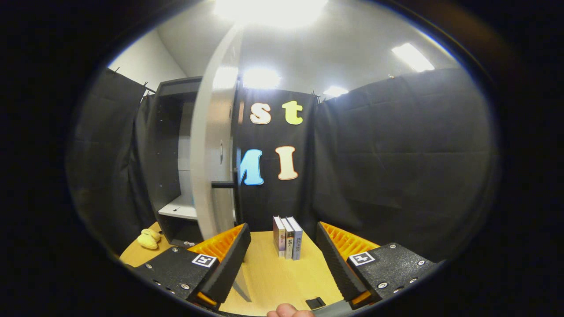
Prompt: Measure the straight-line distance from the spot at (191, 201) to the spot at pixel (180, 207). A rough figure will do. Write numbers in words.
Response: One hundred two millimetres

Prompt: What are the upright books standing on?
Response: They are standing on a light wooden table.

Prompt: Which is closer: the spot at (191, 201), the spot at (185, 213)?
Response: The spot at (185, 213)

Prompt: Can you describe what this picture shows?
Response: A fisheye view past two black and orange gripper fingers shows a wooden table with upright books, an open cabinet on the left, and colourful letters on a black curtain behind.

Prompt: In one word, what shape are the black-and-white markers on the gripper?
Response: Square

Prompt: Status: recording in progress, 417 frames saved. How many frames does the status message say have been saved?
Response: 417 frames

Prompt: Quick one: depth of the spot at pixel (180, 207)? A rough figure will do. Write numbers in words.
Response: Four hundred sixty millimetres

